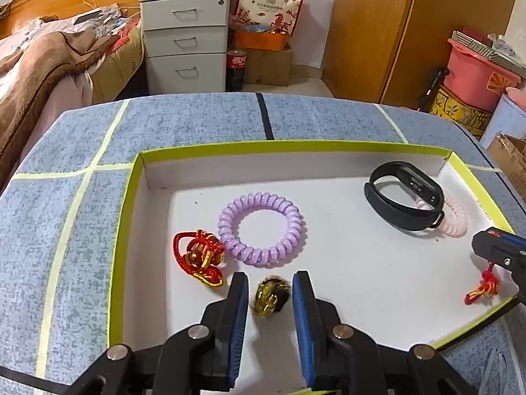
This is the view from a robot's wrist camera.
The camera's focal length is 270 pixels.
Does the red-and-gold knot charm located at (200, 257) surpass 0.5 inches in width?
Yes
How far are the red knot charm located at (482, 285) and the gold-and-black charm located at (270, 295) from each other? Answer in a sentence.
Measured in 3D, the distance from the red knot charm located at (482, 285) to the gold-and-black charm located at (270, 295) is 6.0 inches.
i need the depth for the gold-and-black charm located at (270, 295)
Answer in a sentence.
From where the picture was taken, the gold-and-black charm located at (270, 295) is about 5.1 inches away.
